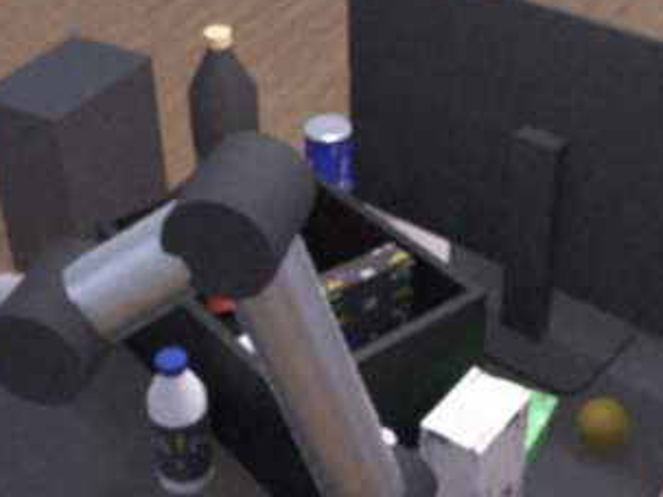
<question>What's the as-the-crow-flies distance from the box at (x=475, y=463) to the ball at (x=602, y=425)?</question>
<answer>Just about 0.23 m.</answer>
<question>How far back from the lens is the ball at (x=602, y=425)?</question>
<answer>Somewhere near 1.27 m.</answer>
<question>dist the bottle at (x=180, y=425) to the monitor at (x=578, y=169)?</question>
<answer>Approximately 0.51 m.</answer>
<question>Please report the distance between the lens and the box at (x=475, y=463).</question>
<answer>The box at (x=475, y=463) sits about 1.11 m away.</answer>
